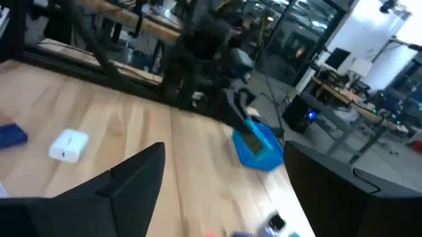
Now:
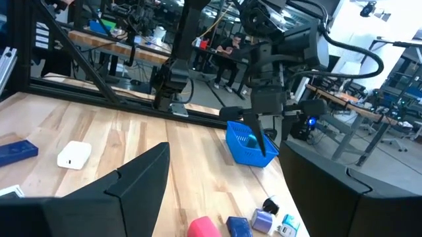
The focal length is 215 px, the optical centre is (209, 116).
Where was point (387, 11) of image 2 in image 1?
[408, 9]
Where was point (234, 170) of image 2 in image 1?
[240, 173]
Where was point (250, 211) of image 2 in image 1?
[256, 225]
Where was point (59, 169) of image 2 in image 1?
[51, 161]
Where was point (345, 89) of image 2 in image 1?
[350, 87]
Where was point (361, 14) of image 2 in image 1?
[381, 9]
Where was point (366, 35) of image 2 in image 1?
[380, 33]
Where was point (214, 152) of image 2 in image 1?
[220, 150]
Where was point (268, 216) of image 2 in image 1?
[274, 233]
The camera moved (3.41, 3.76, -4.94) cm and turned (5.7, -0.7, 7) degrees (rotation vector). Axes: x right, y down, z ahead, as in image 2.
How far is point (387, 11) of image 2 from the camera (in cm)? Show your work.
Same point in image 1: (408, 9)
Lens distortion: small
Corrected for the turn = (408, 9) rotated by (-5.7, 0.7, -7) degrees = (390, 11)
Parallax in x = 390 - 387 = 3 px, too small to triangulate
Depth ≈ 468.7 cm
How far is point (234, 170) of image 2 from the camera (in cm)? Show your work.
Same point in image 1: (240, 173)
Lens distortion: small
Corrected for the turn = (240, 173) rotated by (-5.7, 0.7, -7) degrees = (252, 192)
Parallax in y = 192 - 170 = 22 px
Pixels from centre = 192 - 116 = 76 px
Depth = (focal length × move down - pixels from centre × move ahead) / parallax = (215 × 3.76 - 76 × (-4.94)) / 22 = (808.4 - (-375.44)) / 22 = 1183.84 / 22 = 53.8 cm
